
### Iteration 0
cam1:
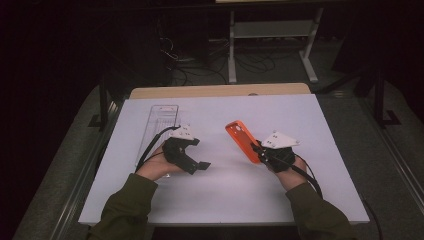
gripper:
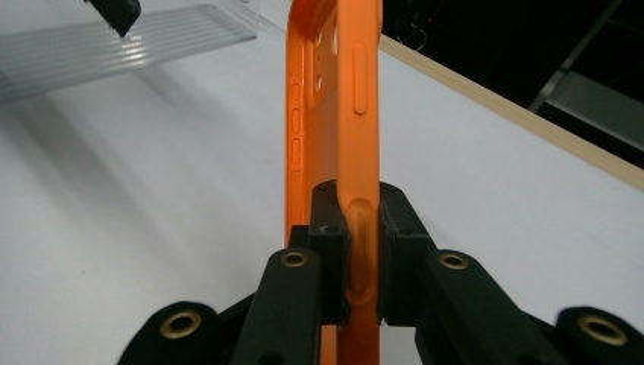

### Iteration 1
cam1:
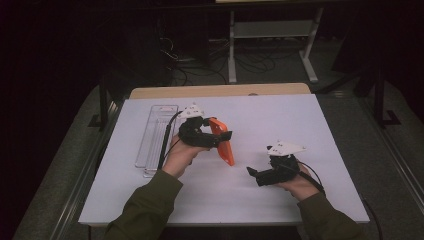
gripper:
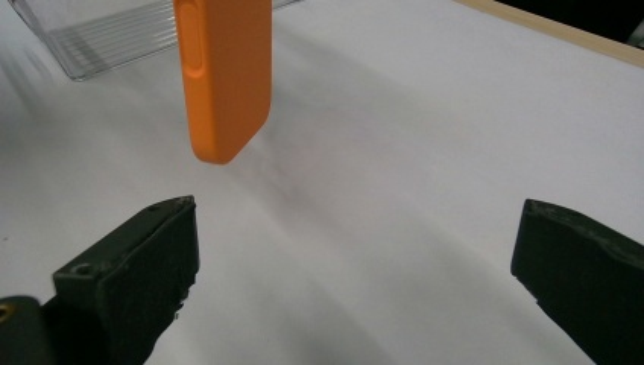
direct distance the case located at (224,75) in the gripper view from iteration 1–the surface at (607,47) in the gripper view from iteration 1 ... 425 mm
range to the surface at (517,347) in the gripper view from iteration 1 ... 141 mm
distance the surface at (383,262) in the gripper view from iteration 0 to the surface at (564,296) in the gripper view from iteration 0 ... 199 mm
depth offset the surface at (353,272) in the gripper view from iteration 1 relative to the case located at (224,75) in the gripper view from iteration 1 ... 37 mm
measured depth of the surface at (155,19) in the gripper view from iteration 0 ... 351 mm
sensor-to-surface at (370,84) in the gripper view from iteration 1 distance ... 263 mm
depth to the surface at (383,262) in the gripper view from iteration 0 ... 75 mm
